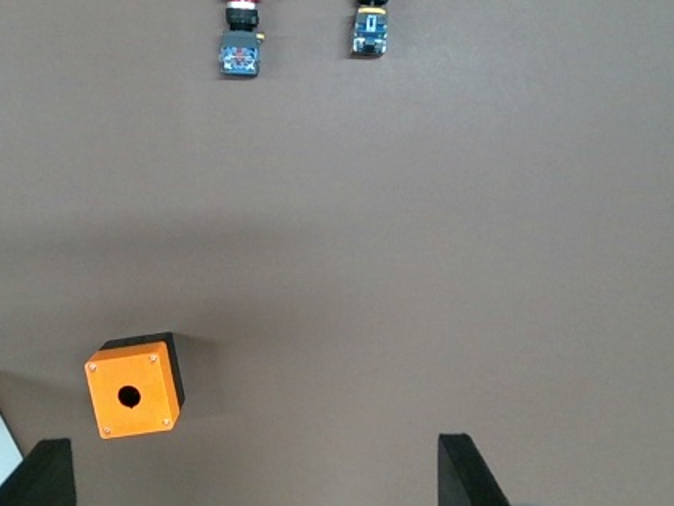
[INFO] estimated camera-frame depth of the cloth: Not in frame
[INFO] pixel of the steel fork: Can't see any steel fork
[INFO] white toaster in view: No
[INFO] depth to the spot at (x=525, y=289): 64.2 centimeters
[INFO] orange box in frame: Yes
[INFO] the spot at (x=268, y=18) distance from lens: 57.5 centimeters
